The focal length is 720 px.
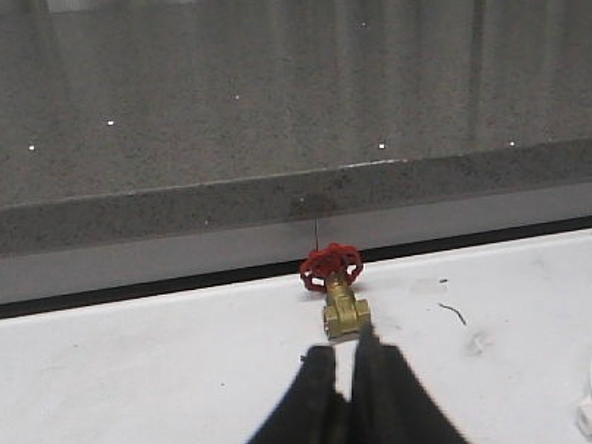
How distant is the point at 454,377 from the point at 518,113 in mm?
281

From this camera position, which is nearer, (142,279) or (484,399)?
(484,399)

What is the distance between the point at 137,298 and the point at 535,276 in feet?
1.089

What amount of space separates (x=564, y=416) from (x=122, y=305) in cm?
35.1

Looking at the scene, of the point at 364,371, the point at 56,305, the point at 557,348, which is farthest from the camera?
the point at 56,305

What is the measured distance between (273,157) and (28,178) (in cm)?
19.4

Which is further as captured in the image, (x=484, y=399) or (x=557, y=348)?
(x=557, y=348)

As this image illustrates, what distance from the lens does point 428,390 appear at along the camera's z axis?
48.2cm

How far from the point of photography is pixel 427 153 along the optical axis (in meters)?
0.591

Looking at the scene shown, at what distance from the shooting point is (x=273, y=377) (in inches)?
19.99

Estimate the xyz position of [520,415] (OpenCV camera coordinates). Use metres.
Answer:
(0.146, 0.125, 0.455)

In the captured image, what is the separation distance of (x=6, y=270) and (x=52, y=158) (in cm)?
10.4

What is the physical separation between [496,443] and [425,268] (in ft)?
0.662

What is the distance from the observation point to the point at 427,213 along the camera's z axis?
0.620m

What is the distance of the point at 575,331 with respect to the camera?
0.523 meters

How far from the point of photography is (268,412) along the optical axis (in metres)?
0.478

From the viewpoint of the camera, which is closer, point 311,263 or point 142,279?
point 311,263

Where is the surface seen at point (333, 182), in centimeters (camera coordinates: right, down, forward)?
(3.1, -3.2, 58.6)

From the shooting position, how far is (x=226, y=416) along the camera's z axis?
18.79 inches

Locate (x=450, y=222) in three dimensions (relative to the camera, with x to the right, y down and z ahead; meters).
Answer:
(0.137, 0.000, 0.629)

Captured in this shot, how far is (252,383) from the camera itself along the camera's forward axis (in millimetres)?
504

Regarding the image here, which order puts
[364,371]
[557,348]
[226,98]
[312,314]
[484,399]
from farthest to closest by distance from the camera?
1. [226,98]
2. [312,314]
3. [557,348]
4. [484,399]
5. [364,371]

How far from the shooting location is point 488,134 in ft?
2.029
